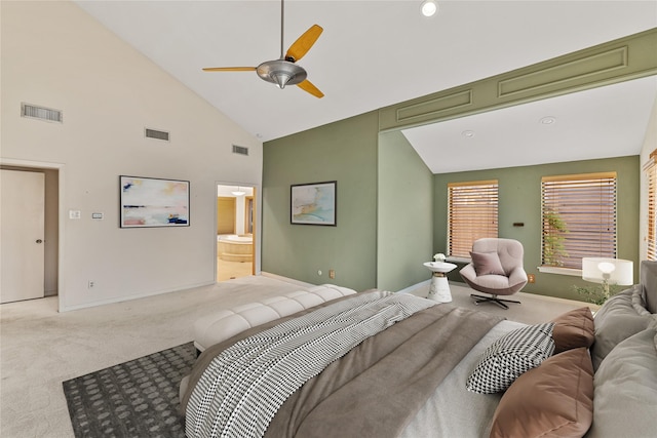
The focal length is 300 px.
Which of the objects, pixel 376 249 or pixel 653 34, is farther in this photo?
pixel 376 249

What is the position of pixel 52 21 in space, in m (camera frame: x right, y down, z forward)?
(-3.60, -2.59, 3.88)

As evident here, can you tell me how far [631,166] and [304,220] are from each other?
4.87 meters

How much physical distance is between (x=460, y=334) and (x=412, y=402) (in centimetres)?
81

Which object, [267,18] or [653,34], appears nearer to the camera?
[653,34]

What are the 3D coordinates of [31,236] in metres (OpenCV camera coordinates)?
(-4.55, 0.27, 4.55)

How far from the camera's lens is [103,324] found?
3.53 m

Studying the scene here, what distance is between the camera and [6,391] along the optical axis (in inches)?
86.7

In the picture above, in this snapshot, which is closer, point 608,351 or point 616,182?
point 608,351

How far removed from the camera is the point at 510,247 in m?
4.57

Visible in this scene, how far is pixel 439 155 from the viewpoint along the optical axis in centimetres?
523

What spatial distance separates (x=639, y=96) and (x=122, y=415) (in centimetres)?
540

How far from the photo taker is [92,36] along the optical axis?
4.18m

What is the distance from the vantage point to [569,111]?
355 centimetres

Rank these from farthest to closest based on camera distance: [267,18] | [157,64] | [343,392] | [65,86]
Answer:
1. [157,64]
2. [65,86]
3. [267,18]
4. [343,392]

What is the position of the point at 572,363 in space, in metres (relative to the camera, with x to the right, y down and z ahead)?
(0.94, 0.56, 1.14)

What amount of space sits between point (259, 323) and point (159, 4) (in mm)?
3923

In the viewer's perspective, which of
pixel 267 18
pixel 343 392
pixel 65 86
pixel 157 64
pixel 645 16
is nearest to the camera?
pixel 343 392

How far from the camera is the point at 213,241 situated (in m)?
5.56

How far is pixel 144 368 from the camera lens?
2.52m

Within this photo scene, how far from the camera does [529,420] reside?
3.03ft

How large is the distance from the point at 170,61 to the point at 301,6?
266 cm

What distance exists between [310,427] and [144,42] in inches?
211
